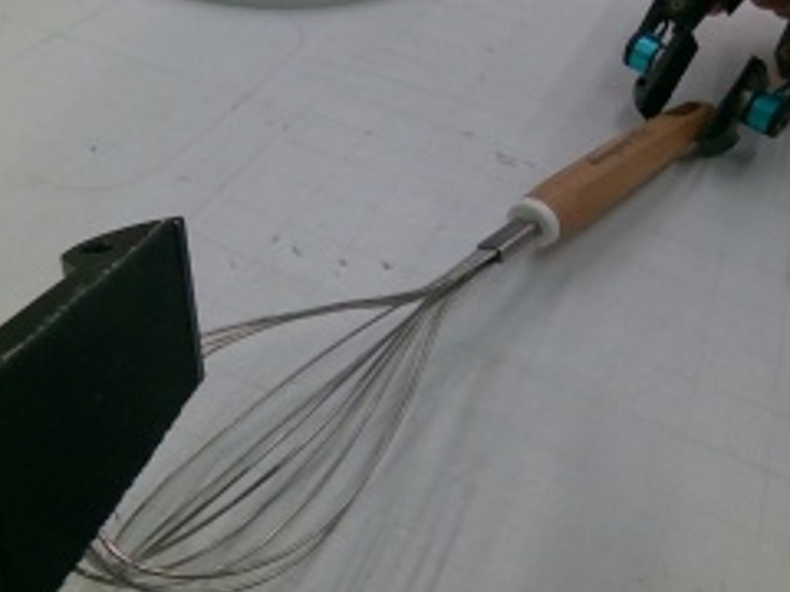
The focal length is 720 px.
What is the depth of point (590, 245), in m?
0.258
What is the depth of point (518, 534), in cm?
17.8
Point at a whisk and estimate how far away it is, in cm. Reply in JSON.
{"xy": [251, 501], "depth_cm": 17.6}
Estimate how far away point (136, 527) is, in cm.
16.8
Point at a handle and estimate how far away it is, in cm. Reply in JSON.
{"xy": [580, 192], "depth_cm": 24.8}
